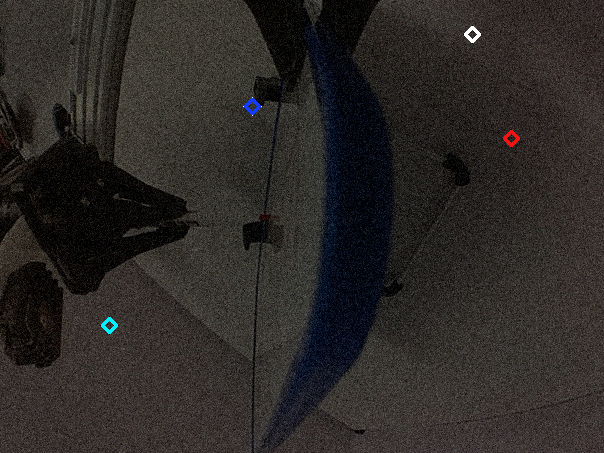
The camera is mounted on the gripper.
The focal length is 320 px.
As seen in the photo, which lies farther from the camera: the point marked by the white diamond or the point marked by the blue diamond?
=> point marked by the blue diamond
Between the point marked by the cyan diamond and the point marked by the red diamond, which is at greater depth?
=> point marked by the cyan diamond
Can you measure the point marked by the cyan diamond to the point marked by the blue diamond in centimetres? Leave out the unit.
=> 55.2
